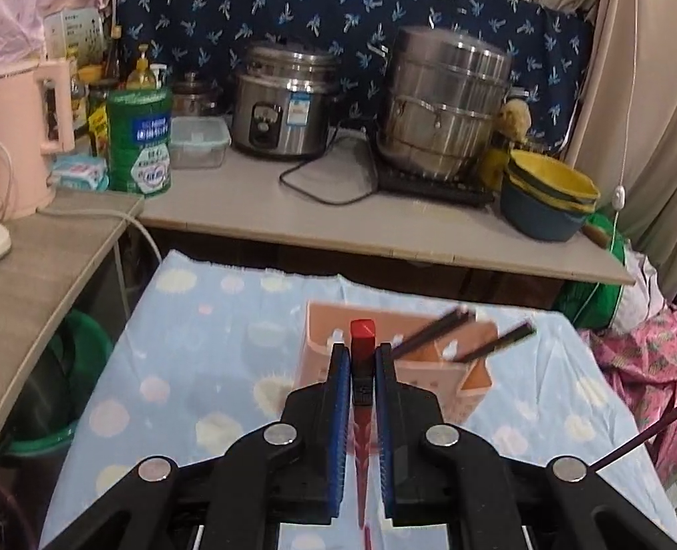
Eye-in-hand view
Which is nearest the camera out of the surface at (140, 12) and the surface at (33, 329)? the surface at (33, 329)
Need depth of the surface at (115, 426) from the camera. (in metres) 0.349 m
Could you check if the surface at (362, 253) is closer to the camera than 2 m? yes
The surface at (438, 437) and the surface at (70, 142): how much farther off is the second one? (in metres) 0.452 m
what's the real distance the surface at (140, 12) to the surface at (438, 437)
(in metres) 1.299 m
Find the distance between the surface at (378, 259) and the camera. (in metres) 0.797 m
